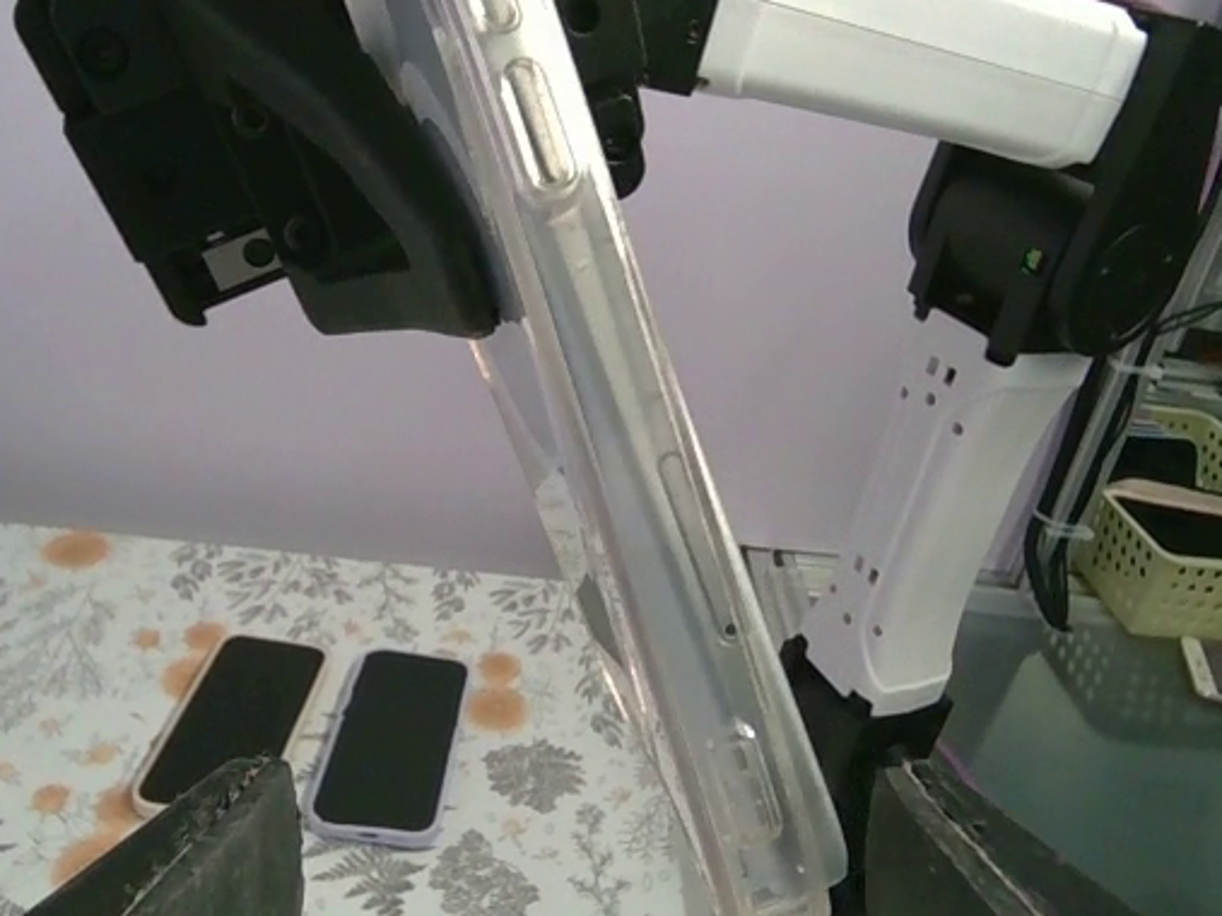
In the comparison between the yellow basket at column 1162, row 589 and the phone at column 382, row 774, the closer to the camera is the phone.
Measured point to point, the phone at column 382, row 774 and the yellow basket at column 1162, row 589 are 0.618 meters apart.
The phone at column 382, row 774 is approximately 0.073 meters in width.
